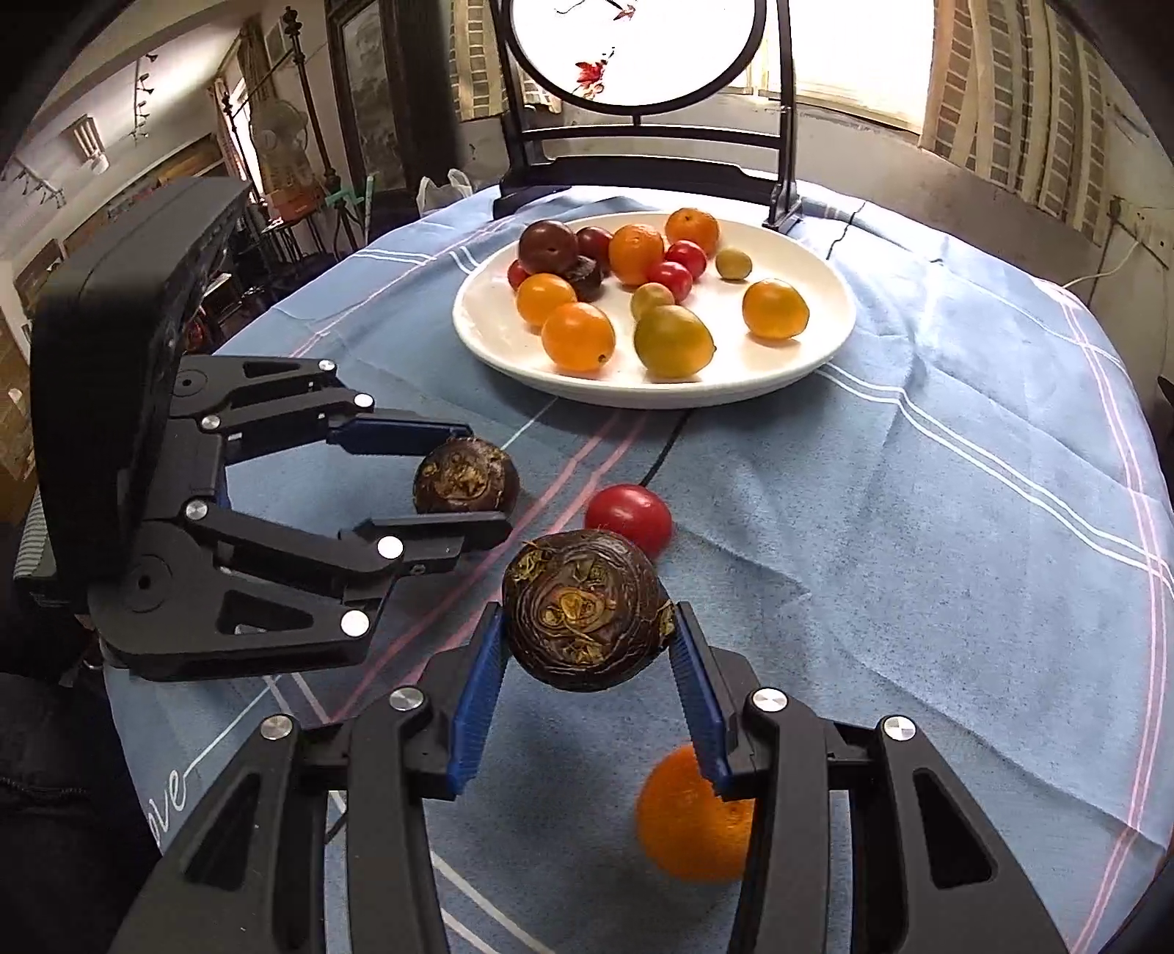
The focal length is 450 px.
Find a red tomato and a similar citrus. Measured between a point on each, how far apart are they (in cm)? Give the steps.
Red tomato: pixel (629, 511), depth ≈ 15.8 cm
Similar citrus: pixel (695, 836), depth ≈ 8.6 cm
Gap across the image ≈ 7.9 cm
Depth gap = 15.8 - 8.6 = 7.2 cm
Total distance = √(gap across the image² + depth gap²) = √(7.9² + 7.2²) = 10.7 cm
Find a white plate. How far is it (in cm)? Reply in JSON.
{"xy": [499, 339], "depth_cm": 26.5}
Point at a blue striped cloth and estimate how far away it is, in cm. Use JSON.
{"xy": [931, 531], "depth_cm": 16.0}
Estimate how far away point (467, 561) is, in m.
0.18
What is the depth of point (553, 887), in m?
0.10
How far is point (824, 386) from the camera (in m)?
0.22
